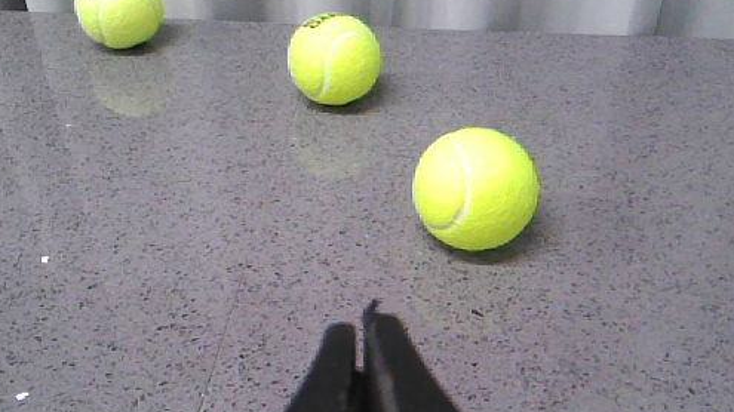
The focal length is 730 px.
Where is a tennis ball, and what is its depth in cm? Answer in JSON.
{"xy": [476, 184], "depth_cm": 36.8}
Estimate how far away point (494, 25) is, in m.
0.679
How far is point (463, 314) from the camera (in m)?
0.362
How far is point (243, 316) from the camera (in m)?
0.359
